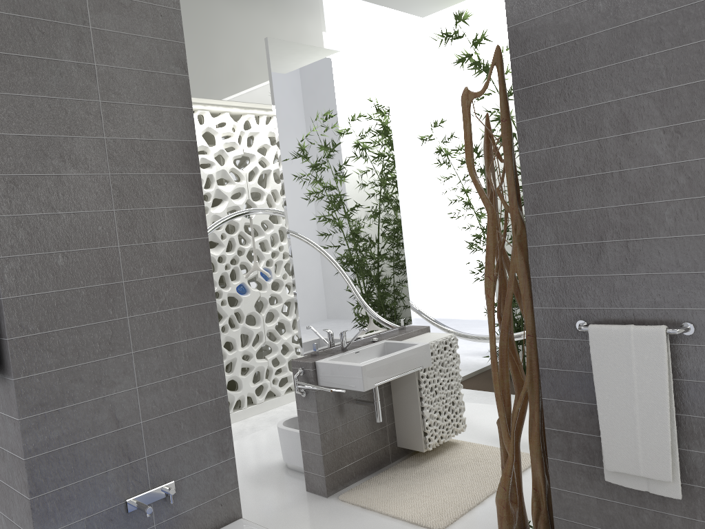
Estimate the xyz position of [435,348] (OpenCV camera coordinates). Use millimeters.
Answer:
(566, 571, 4169)

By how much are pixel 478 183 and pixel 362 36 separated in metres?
9.11

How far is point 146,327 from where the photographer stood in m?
2.33

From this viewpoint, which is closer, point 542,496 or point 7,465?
point 7,465

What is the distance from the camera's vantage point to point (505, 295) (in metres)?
3.01

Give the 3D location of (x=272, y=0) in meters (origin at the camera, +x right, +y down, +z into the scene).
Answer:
(-0.81, -2.66, 6.16)

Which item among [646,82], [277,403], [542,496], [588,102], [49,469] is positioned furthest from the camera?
[277,403]

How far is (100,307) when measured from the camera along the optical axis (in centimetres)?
220

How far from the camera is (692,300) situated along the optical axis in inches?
87.1

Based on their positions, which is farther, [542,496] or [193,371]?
[542,496]

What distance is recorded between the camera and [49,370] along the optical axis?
2.07 meters

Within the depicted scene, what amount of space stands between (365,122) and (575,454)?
8.72 ft

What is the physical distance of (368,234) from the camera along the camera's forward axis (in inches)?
170

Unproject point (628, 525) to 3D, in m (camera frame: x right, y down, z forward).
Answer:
(1.12, 1.05, 2.47)

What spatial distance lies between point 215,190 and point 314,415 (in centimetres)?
305

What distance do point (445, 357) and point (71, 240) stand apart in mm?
2770

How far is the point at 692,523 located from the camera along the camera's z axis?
2.30 meters

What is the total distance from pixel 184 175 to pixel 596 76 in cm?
167

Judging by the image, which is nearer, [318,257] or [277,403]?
[318,257]

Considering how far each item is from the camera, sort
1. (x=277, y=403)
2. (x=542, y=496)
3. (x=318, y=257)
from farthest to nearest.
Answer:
(x=277, y=403)
(x=318, y=257)
(x=542, y=496)

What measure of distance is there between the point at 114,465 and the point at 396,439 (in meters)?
2.39

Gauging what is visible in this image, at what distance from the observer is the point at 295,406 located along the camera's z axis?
644 cm

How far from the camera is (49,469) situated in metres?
2.06
